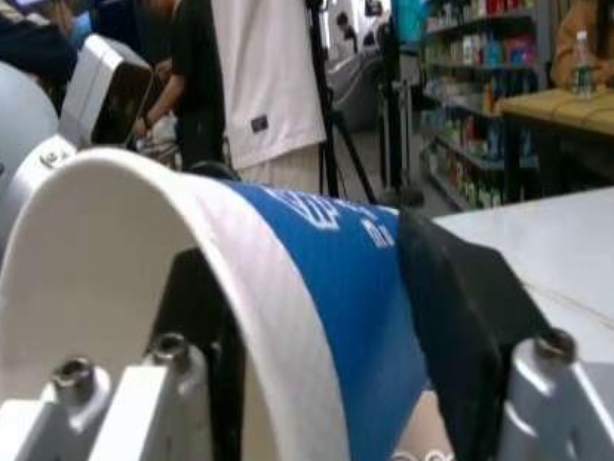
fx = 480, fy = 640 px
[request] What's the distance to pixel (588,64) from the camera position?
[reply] 182.6 cm or so.
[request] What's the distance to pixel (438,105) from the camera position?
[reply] 399.4 cm or so.
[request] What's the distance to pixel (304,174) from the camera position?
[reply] 125.9 cm or so.
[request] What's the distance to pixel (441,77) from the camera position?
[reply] 401.8 cm or so.
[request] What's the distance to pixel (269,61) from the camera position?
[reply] 117.6 cm or so.
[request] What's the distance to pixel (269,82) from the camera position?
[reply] 118.3 cm or so.
